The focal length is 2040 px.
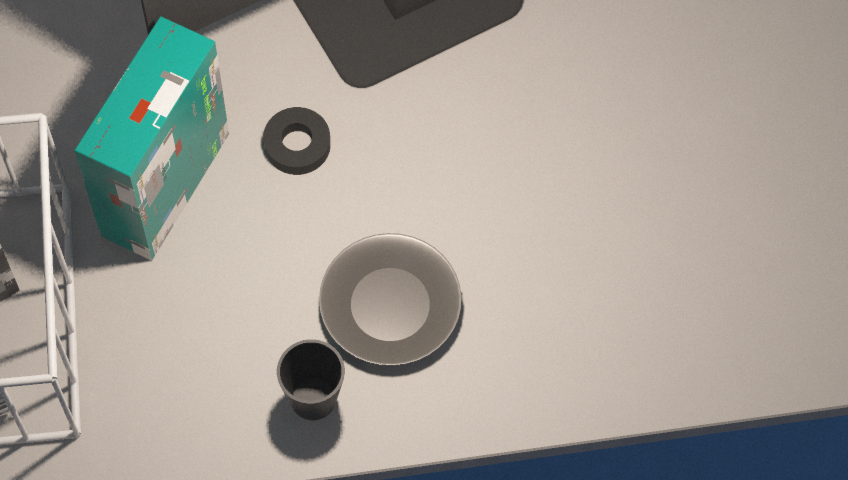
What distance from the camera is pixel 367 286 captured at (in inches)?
81.37

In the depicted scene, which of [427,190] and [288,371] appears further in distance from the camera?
[427,190]

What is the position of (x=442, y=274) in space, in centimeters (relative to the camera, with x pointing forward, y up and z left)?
(206.1, -3.5, -1.9)

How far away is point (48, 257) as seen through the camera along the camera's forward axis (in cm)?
189.5

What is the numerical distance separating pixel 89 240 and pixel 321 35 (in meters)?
0.33

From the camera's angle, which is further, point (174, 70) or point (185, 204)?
point (185, 204)

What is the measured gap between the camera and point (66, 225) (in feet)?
6.75

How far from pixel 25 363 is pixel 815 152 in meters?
0.84

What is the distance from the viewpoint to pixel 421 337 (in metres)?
2.04

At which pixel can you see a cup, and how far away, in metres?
[311, 377], 2.024 metres

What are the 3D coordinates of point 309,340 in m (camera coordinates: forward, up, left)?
(1.962, -0.097, 0.110)

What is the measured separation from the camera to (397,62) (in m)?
2.17

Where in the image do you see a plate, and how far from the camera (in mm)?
(390,299), 2061 mm

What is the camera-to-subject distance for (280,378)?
1.95m

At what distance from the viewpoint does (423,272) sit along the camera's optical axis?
6.790 feet

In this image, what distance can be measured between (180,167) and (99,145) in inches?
5.37

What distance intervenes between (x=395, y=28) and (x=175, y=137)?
0.32 meters

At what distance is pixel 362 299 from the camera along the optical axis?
2061mm
